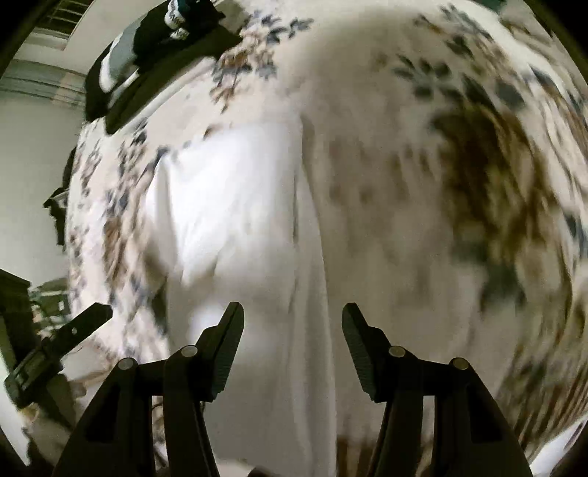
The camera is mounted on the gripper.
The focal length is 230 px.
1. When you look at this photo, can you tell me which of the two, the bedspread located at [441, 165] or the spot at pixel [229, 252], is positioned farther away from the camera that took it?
the spot at pixel [229, 252]
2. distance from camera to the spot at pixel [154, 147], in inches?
12.0 inches
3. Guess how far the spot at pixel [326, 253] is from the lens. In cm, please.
19.5 centimetres
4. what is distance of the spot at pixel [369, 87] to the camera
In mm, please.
181 millimetres
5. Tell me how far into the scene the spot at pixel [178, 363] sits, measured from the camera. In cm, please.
6.9 centimetres
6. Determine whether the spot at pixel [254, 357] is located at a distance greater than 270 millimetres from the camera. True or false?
false
